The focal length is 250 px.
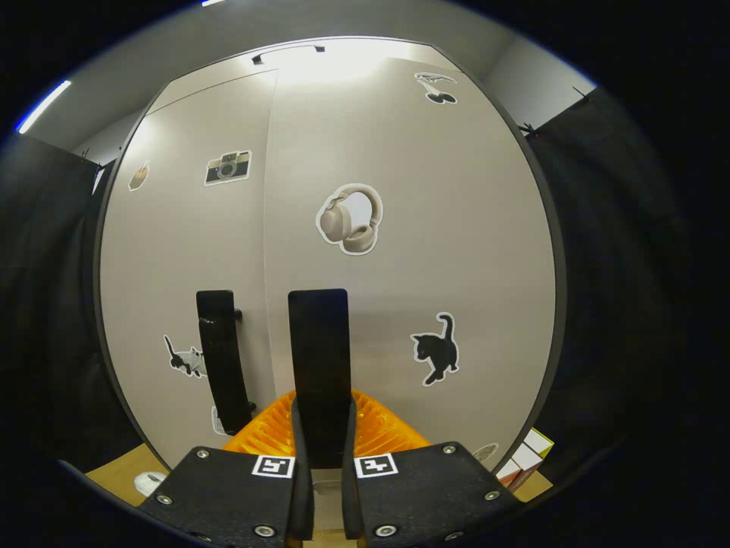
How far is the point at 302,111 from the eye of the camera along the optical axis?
18.4cm

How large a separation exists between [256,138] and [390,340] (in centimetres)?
23.6

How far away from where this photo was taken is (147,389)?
15.3 centimetres

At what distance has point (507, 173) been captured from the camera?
0.195 metres

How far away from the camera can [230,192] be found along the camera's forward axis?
0.582 ft

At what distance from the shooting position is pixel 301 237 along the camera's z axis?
6.84 inches

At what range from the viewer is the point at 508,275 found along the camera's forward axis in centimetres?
18.7

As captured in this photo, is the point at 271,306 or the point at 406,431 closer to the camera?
the point at 406,431

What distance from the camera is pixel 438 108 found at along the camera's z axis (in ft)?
0.639

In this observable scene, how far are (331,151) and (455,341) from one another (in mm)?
201

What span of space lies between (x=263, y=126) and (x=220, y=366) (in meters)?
0.245

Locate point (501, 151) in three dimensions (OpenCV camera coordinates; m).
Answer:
(0.151, -0.143, 0.197)

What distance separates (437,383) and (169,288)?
0.249 metres

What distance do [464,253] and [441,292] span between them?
0.041 metres

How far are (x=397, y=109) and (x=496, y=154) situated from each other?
111 mm

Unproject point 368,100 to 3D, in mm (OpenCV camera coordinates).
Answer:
(14, -199, 190)

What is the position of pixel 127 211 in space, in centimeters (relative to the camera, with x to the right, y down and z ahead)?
(-24.8, -8.2, 15.8)

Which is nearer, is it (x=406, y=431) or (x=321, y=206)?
(x=406, y=431)

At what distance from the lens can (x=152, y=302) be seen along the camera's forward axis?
0.530 feet

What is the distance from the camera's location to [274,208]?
174 millimetres
